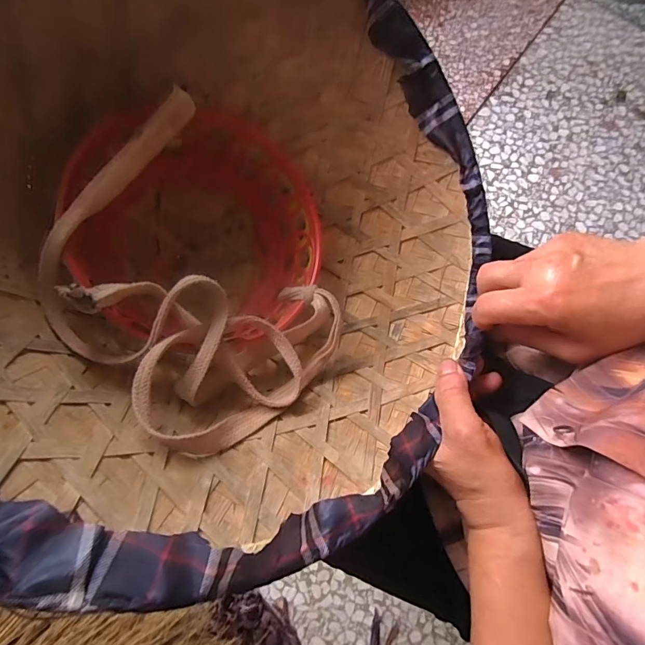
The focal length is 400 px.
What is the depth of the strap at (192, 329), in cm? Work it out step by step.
Endpoints: (98, 172), (274, 419)
Actual size ~ 22.1 cm
Size in the image = sqrt((274 - 98)**2 + (419 - 172)**2) = 303 px
Distance from the camera = focal length * actual size / size in the image = 400 * 22.1 / 303 = 29.2 cm
